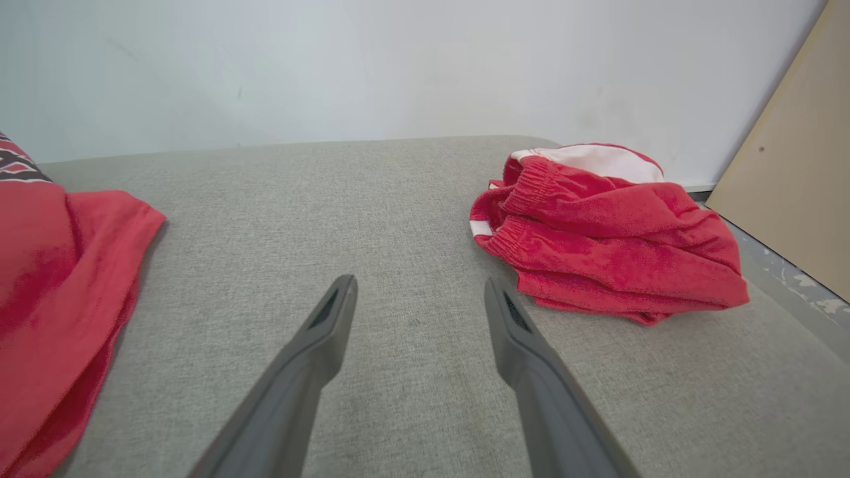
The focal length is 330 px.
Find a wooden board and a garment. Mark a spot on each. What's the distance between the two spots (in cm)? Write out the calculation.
Wooden board: pixel (780, 194), depth ≈ 73.8 cm
Garment: pixel (615, 247), depth ≈ 18.1 cm
Offset across the image ≈ 75.9 cm
Depth offset = 73.8 − 18.1 = 55.7 cm
Straight-line distance = √(offset across the image² + depth offset²) = √(75.9² + 55.7²) = 94.1 cm
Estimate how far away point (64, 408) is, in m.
0.126
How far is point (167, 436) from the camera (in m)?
0.126
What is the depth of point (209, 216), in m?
0.232
